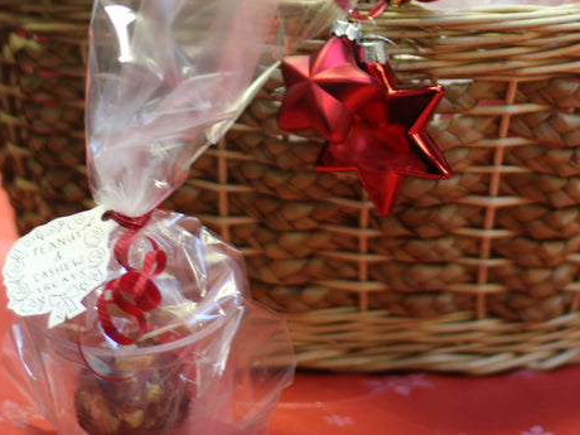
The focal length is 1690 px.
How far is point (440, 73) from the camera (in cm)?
73.2
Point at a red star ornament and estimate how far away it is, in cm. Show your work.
Pixel: (388, 141)
Opposite edges: (363, 185), (421, 86)
Size in the image = sqrt((421 - 363)^2 + (185 - 86)^2) = 115 px
Real size ≈ 4.9 cm
Depth = focal length * real size / size in the image = 1690 * 4.9 / 115 = 72.0 cm
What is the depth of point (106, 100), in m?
0.713
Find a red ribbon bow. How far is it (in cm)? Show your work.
Pixel: (131, 281)
Opposite edges: (122, 344), (143, 214)
Size in the image = sqrt((143 - 122)^2 + (344 - 214)^2) = 132 px
Real size ≈ 5.4 cm
Depth = focal length * real size / size in the image = 1690 * 5.4 / 132 = 69.1 cm
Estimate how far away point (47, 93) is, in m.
0.790
